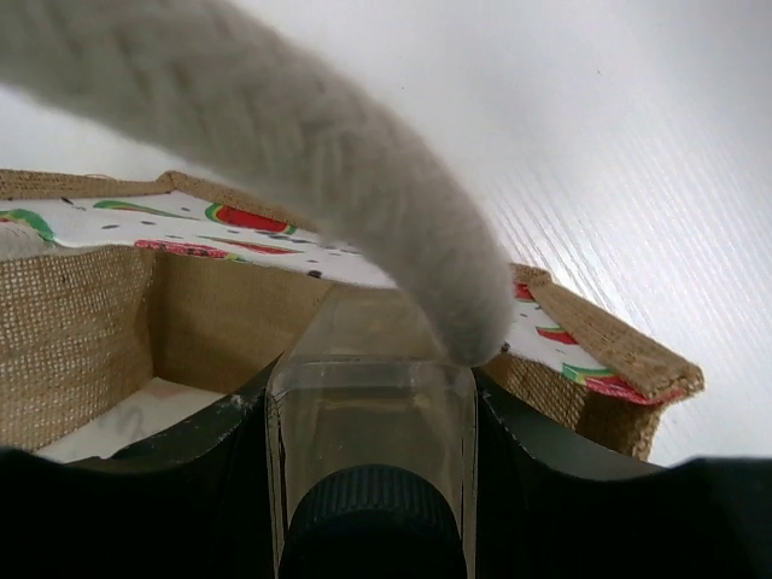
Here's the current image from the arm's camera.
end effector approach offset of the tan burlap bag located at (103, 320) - 4.5cm
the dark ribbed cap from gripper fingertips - 7.0cm
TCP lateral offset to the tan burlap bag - 12.2cm left
